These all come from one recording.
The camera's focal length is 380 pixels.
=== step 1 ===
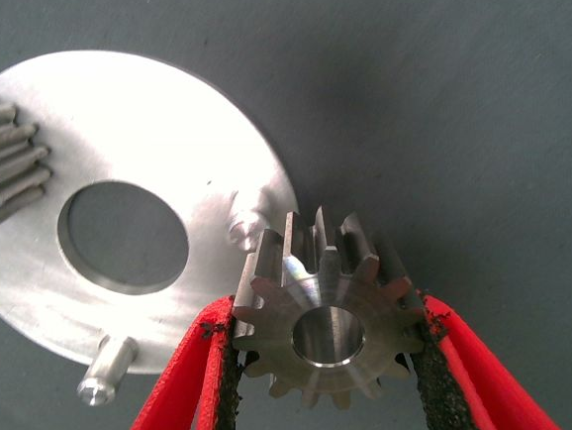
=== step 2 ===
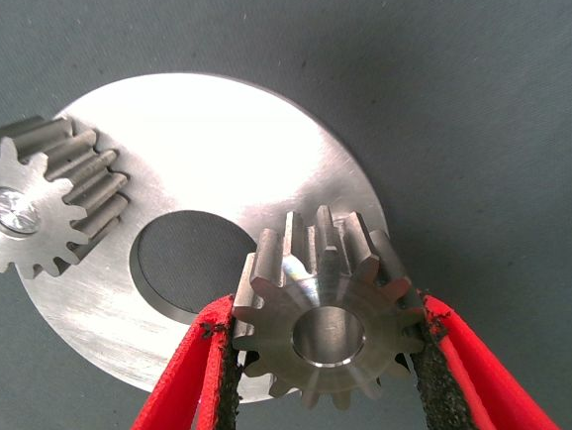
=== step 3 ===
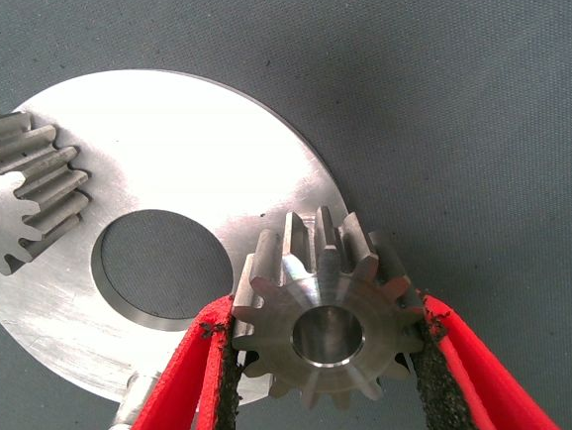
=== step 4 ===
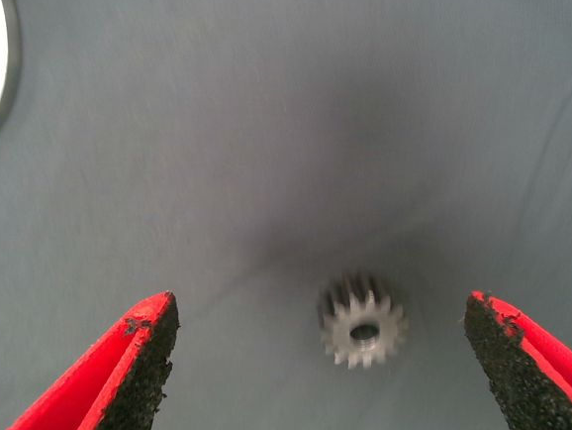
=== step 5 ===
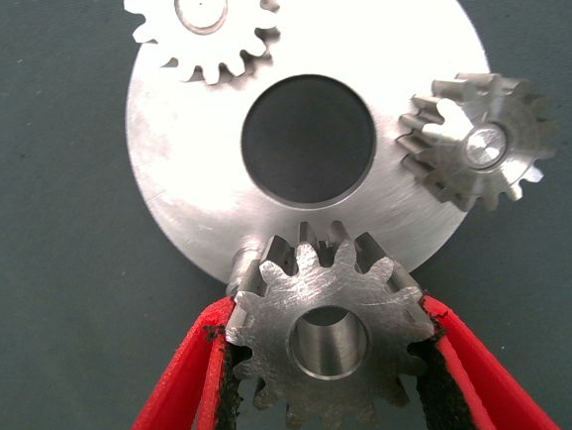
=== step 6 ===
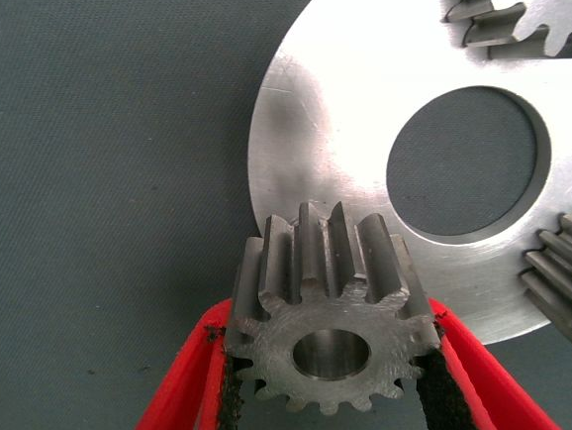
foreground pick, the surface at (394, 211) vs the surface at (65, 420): The surface at (394, 211).
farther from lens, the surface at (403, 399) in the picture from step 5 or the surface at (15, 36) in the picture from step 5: The surface at (15, 36) in the picture from step 5.
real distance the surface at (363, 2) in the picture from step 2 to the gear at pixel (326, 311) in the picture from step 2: 84 mm.
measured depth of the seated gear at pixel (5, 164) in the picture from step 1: 111 mm.
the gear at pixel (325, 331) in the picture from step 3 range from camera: 85 mm.
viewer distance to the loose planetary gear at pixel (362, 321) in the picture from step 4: 181 mm.
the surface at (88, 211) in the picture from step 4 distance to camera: 178 mm.
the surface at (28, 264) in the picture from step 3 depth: 133 mm.
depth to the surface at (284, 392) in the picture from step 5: 78 mm.
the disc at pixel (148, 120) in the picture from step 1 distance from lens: 127 mm.
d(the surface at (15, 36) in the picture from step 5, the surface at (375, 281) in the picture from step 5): 154 mm.
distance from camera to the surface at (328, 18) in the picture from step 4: 150 mm.
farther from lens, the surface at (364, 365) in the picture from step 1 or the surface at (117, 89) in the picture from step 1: The surface at (117, 89) in the picture from step 1.
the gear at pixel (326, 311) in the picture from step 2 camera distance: 86 mm.
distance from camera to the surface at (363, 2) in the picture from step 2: 105 mm.
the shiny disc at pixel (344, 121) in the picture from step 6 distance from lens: 112 mm.
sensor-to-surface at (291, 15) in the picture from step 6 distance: 109 mm.
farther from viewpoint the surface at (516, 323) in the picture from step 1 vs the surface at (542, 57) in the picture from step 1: The surface at (516, 323) in the picture from step 1.
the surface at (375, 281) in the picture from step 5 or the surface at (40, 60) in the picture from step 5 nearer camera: The surface at (375, 281) in the picture from step 5.
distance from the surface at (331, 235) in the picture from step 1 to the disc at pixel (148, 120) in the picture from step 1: 80 mm.
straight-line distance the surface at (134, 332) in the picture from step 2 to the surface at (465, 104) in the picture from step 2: 145 mm.
